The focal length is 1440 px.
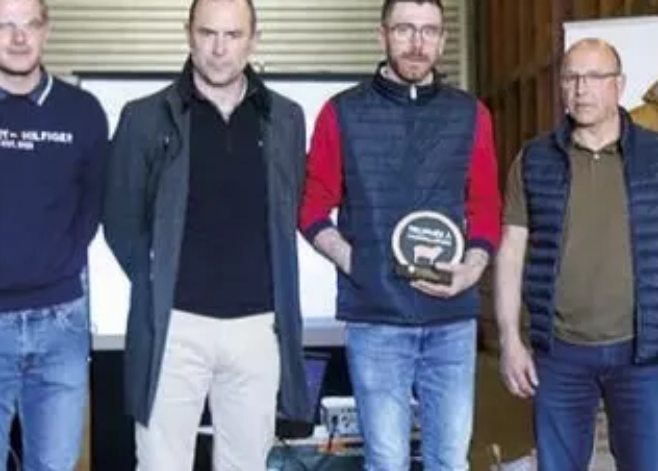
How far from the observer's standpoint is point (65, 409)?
3533mm

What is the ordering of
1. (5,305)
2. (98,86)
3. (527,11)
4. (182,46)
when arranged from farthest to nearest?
1. (182,46)
2. (527,11)
3. (98,86)
4. (5,305)

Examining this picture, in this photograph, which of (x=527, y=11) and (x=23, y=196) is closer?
(x=23, y=196)

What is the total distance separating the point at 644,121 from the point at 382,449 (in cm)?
119

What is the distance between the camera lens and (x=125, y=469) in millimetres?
5673

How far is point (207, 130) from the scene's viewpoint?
355 centimetres

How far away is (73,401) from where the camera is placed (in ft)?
11.6

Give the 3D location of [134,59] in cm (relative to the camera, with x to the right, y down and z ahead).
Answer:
(-177, -161, 1375)

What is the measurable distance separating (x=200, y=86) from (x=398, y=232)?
59 cm

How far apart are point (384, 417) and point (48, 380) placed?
82 centimetres

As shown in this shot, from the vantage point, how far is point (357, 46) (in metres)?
13.7

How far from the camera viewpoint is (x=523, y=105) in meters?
11.6

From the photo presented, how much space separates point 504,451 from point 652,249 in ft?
12.5

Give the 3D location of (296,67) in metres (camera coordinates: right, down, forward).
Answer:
(-0.29, -1.55, 13.70)

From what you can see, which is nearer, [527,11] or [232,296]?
[232,296]

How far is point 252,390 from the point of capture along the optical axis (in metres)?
3.57

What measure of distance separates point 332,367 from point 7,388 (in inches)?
102

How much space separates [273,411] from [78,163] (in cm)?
77

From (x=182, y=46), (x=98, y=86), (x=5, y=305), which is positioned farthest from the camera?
(x=182, y=46)

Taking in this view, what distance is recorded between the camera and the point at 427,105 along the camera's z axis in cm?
366

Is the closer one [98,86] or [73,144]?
[73,144]

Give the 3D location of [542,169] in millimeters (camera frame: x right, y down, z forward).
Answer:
(542, -168, 3654)

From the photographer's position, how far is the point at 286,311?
356cm
